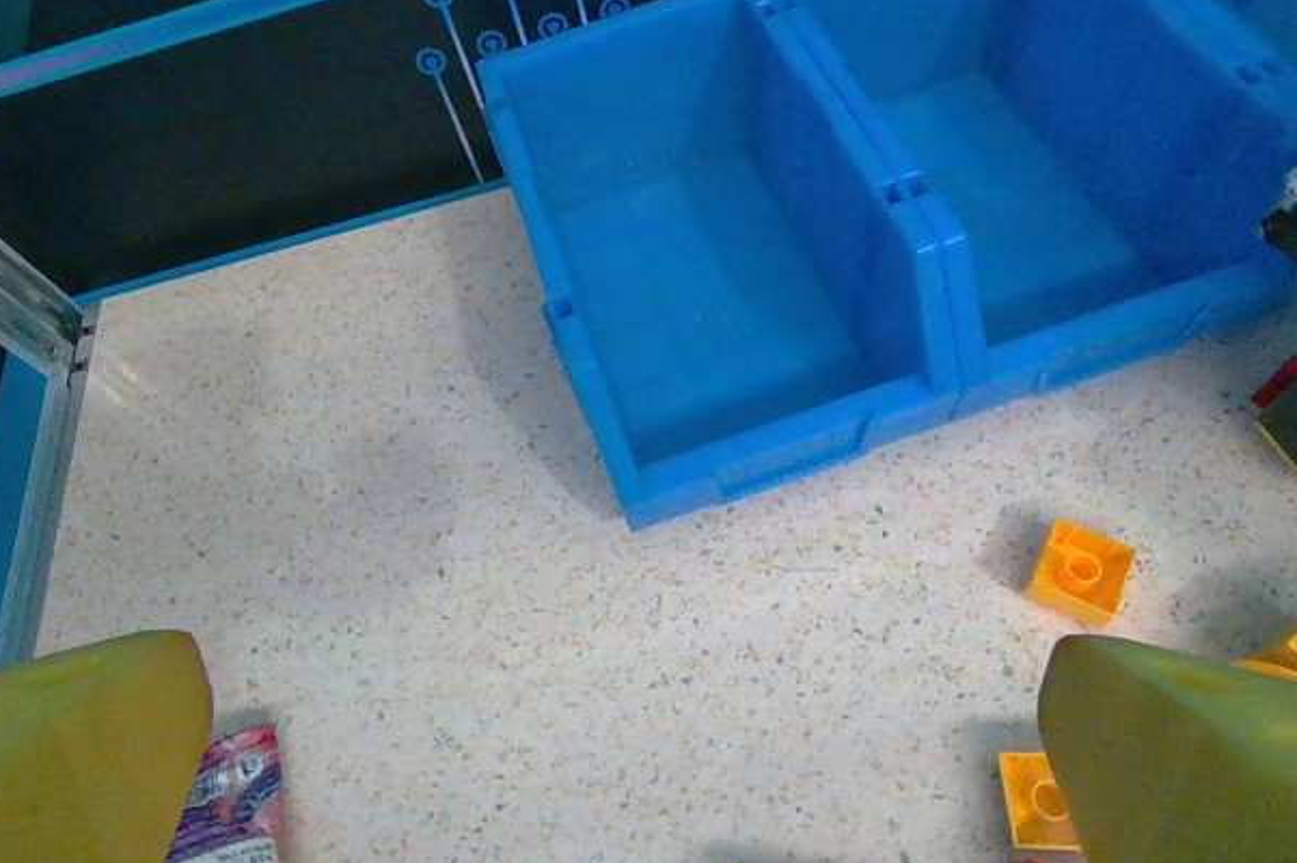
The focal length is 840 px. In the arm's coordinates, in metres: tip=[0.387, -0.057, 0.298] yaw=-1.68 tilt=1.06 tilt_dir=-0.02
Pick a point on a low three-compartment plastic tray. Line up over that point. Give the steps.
Low three-compartment plastic tray: pixel (747, 460)
Going straight down, the gripper lands at: (731, 855)
Gap right in the picture: about 0.019 m
Gap up in the picture: about 0.144 m
Picture right, in the arm's axes = (cos(yaw), sin(yaw)) = (cos(-1.68), sin(-1.68)) = (-0.109, -0.994)
Picture up, in the arm's axes = (-sin(yaw), cos(yaw)) = (0.994, -0.109)
Move = gap right * picture right + gap up * picture up = 0.019 * (-0.109, -0.994) + 0.144 * (0.994, -0.109) = (0.141, -0.035) m
Target = tip + move = (0.387, -0.057) + (0.141, -0.035) = (0.528, -0.092) m
Distance to move = sqrt(0.141^2 + (-0.035)^2) = 0.145 m
Already lined up (within 0.02 m)? 0.145 >= 0.02, so no
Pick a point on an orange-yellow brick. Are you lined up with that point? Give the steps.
Orange-yellow brick: pixel (1080, 570)
Going straight down, the gripper lands at: (731, 855)
Gap right in the picture: about 0.152 m
Gap up in the picture: about 0.102 m
Picture right, in the arm's axes = (cos(yaw), sin(yaw)) = (cos(-1.68), sin(-1.68)) = (-0.109, -0.994)
Picture up, in the arm's axes = (-sin(yaw), cos(yaw)) = (0.994, -0.109)
Move = gap right * picture right + gap up * picture up = 0.152 * (-0.109, -0.994) + 0.102 * (0.994, -0.109) = (0.085, -0.162) m
Target = tip + move = (0.387, -0.057) + (0.085, -0.162) = (0.472, -0.219) m
Distance to move = sqrt(0.085^2 + (-0.162)^2) = 0.183 m
Lined up (within 0.02 m)? 0.183 >= 0.02, so no
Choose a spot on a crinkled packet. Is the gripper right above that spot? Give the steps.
Crinkled packet: pixel (219, 816)
Going straight down, the gripper lands at: (731, 855)
Gap right in the picture: about -0.207 m
Gap up in the picture: about 0.011 m
Picture right, in the arm's axes = (cos(yaw), sin(yaw)) = (cos(-1.68), sin(-1.68)) = (-0.109, -0.994)
Picture up, in the arm's axes = (-sin(yaw), cos(yaw)) = (0.994, -0.109)
Move = gap right * picture right + gap up * picture up = -0.207 * (-0.109, -0.994) + 0.011 * (0.994, -0.109) = (0.033, 0.205) m
Target = tip + move = (0.387, -0.057) + (0.033, 0.205) = (0.420, 0.148) m
Distance to move = sqrt(0.033^2 + 0.205^2) = 0.208 m
Lined up (within 0.02 m)? 0.208 >= 0.02, so no
